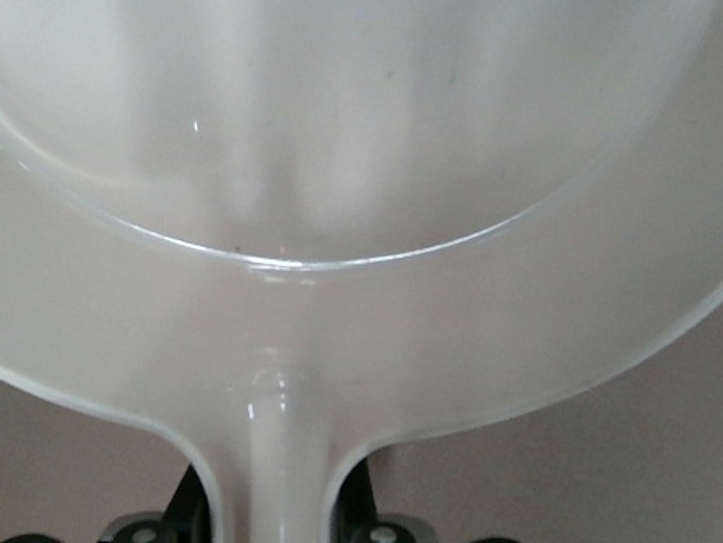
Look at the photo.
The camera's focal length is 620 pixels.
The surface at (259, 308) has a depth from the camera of 0.167m.
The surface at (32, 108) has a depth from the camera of 0.159m.
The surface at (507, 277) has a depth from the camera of 0.161m.
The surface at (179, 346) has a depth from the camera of 0.151m.
